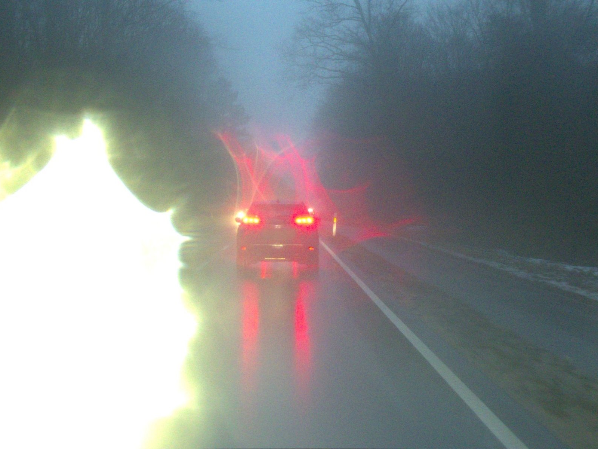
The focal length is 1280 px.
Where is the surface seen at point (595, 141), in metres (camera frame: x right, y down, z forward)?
(10.45, -2.90, 45.13)

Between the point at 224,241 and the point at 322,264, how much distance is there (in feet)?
6.70

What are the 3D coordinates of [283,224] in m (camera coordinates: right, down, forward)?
(-0.30, 0.00, 25.94)

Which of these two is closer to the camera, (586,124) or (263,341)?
(263,341)

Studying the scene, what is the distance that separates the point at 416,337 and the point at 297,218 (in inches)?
450

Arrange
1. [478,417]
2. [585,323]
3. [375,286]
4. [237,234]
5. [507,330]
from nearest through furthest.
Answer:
1. [585,323]
2. [478,417]
3. [507,330]
4. [375,286]
5. [237,234]

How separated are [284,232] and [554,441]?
1746 cm

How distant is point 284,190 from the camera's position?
2592 centimetres

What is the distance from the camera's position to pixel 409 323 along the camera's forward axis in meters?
16.3

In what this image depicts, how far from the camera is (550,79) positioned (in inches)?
1752

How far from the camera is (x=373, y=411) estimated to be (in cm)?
948

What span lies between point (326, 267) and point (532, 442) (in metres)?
18.0

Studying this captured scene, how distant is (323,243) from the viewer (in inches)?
1025

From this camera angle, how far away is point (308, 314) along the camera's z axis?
85.2 ft

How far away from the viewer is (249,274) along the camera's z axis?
2605 centimetres

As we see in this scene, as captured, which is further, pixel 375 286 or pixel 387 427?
pixel 375 286

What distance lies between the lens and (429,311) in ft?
61.0

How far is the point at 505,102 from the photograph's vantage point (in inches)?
2401

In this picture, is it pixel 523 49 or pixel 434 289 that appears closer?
pixel 434 289

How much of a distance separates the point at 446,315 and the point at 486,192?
43.5m

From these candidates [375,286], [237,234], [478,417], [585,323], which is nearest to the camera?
[585,323]

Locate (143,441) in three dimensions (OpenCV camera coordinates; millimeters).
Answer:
(-1001, 1389, 8258)

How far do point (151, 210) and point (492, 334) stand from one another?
43.4 m
